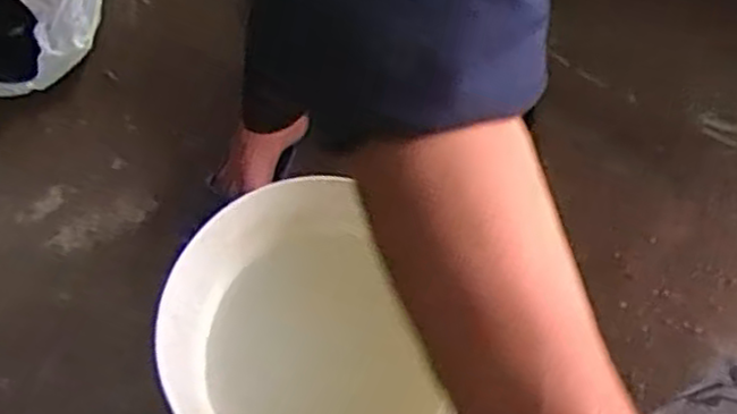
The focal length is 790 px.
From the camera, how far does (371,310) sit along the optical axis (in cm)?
99.9

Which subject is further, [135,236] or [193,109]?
[193,109]

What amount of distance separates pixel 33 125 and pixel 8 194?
0.115 metres

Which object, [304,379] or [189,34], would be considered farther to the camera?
[189,34]

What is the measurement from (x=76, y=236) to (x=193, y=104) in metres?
0.276

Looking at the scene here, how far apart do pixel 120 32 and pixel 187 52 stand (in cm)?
11.3

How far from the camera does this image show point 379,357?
0.993m

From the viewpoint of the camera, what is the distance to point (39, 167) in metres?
1.134

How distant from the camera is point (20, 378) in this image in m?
1.075

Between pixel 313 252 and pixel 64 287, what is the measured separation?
37.2 cm

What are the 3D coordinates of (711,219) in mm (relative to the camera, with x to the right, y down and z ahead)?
(504, 19, 1130)

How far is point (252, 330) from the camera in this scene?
0.946 m

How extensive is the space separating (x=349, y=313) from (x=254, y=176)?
0.231 meters

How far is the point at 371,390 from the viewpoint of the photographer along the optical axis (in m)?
0.987

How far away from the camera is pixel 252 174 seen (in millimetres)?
1073

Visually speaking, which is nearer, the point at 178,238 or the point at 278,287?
the point at 278,287

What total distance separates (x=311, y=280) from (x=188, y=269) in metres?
0.190

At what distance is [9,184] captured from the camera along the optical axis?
43.62 inches

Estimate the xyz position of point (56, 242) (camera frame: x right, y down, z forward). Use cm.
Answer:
(-42.5, 4.7, 112.4)

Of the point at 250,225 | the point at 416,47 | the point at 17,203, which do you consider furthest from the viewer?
the point at 17,203

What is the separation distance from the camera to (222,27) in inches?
53.17

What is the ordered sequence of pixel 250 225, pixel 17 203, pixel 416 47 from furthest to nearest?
1. pixel 17 203
2. pixel 250 225
3. pixel 416 47

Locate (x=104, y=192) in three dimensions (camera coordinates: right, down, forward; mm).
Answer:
(-375, -22, 1167)
